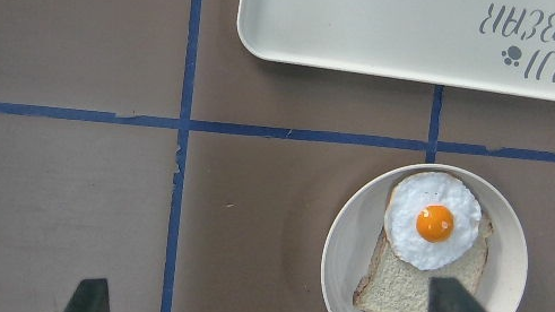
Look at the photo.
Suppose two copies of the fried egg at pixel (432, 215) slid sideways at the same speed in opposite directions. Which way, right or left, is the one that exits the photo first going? right
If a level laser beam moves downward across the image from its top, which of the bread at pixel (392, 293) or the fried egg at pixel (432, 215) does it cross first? the fried egg
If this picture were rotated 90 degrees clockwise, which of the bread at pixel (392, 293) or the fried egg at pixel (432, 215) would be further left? the bread
